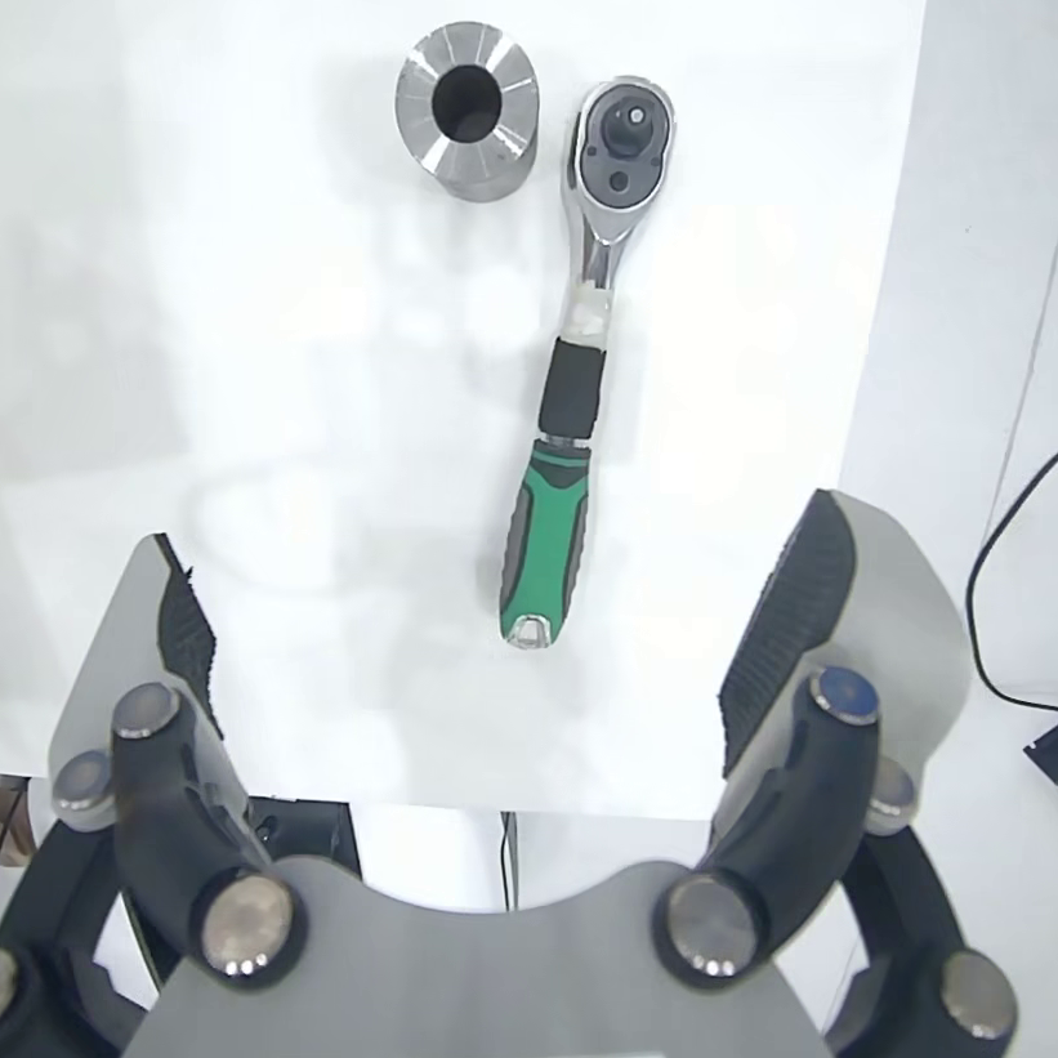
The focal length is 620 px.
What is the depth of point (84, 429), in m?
0.252
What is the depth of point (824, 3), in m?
0.189
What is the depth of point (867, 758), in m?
0.069
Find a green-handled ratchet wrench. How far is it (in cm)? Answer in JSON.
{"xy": [626, 120], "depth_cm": 18.6}
